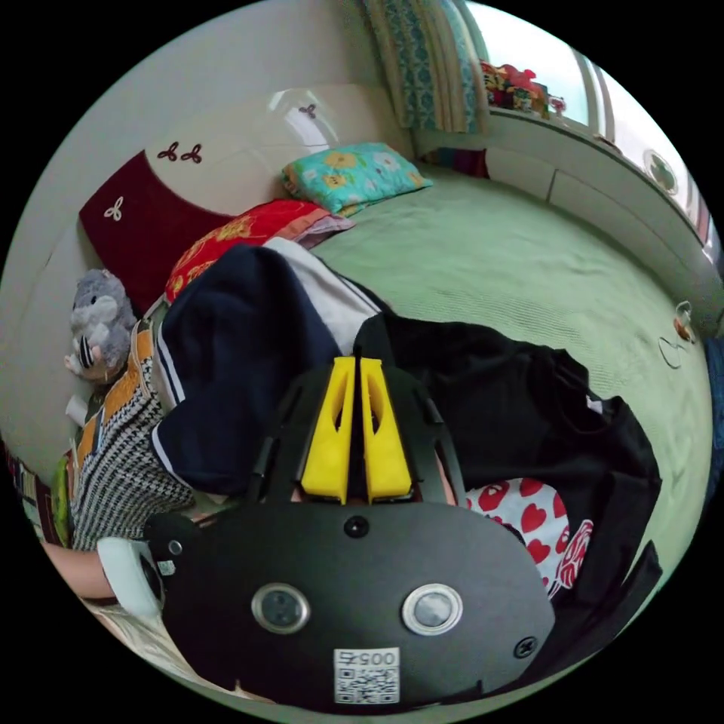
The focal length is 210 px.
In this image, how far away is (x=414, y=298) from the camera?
0.38 metres

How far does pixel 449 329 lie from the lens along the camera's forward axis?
0.865ft

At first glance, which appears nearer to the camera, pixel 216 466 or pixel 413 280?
pixel 216 466

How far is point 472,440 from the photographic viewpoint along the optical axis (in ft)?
0.76

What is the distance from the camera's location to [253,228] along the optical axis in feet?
1.62

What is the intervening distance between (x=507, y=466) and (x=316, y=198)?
2.857ft

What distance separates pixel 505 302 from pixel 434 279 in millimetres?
149

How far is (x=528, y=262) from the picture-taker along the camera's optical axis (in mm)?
381

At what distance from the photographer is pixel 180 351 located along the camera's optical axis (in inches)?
9.90

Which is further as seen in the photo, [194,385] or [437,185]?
[437,185]

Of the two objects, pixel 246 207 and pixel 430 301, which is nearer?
pixel 430 301

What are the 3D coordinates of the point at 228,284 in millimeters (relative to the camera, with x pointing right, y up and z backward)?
(-207, 123, -264)

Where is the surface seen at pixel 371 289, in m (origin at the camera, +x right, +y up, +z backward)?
(0.016, 0.159, -0.414)

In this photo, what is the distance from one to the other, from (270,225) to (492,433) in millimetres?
729

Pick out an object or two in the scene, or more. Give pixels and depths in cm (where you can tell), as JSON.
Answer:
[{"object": "green bed mat", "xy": [513, 256], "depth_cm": 39.8}, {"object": "grey stuffed toy", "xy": [94, 324]}, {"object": "t-shirt", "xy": [513, 400], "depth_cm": 24.2}, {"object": "teal flowered pillow", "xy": [347, 173]}, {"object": "red pillow", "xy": [241, 226], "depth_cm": 49.4}, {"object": "houndstooth cloth", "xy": [121, 467]}]

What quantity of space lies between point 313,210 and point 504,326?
64.1cm

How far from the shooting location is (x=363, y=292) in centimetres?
33.4

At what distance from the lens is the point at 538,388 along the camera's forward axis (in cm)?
23.3
